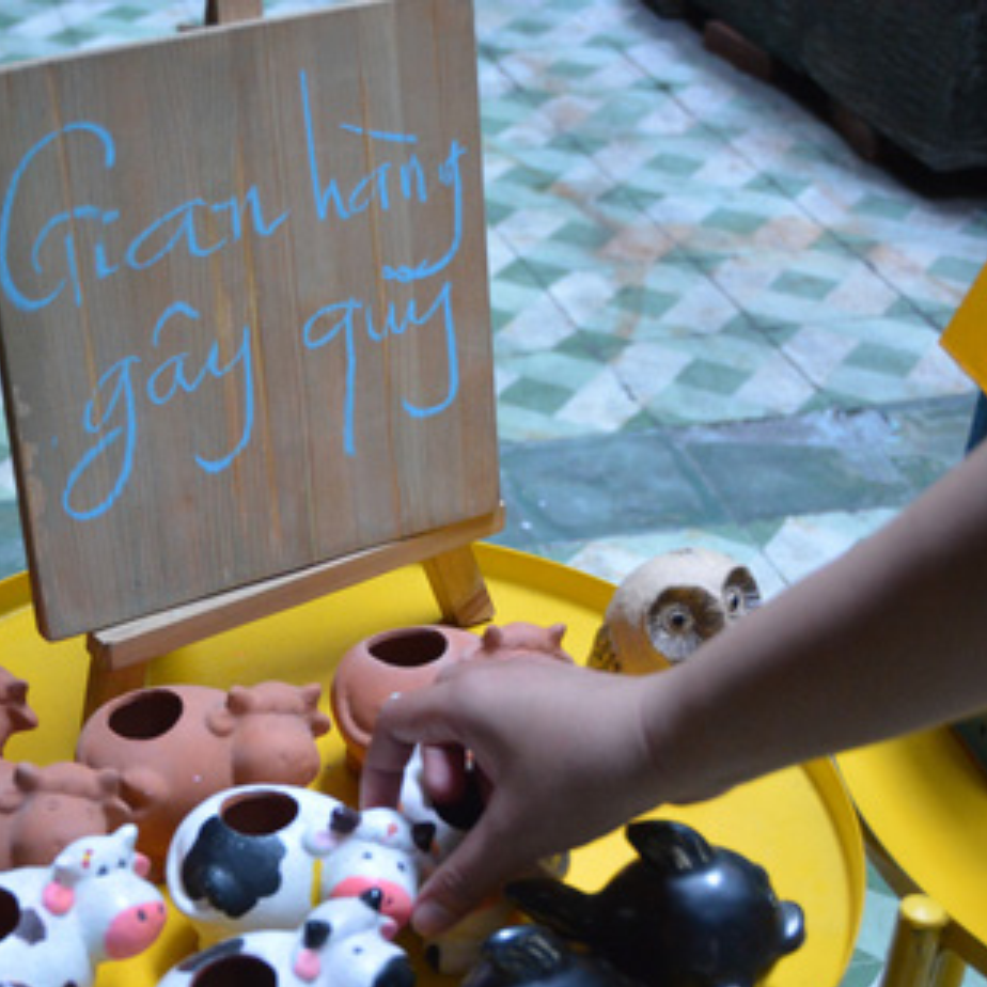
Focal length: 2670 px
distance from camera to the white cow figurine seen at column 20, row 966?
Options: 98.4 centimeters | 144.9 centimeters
98.4 centimeters
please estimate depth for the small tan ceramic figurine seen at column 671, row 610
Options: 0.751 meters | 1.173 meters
1.173 meters
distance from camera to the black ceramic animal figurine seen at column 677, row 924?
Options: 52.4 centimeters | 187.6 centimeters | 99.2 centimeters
99.2 centimeters
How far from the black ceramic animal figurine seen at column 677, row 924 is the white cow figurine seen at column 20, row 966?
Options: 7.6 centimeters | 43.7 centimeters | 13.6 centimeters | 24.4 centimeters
24.4 centimeters
